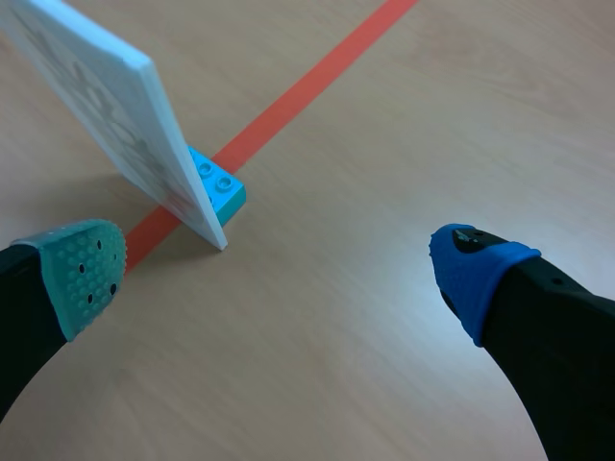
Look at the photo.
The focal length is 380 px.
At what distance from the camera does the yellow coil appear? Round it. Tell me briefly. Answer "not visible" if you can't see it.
not visible
At which pixel can you see the small turquoise brick, and how far away, in centimetres? Answer "not visible" if you can't see it.
218,183, 23 centimeters
Which of the spot at 568,332 and the spot at 257,264 is at the greater distance from the camera? Use a full sentence.
Between the spot at 568,332 and the spot at 257,264, the object deeper in the scene is the spot at 257,264.
How far is the spot at 425,131 from me, looking through this camera? Round it. Use a full sentence.
From the viewpoint of this photo, the spot at 425,131 is 27 centimeters away.
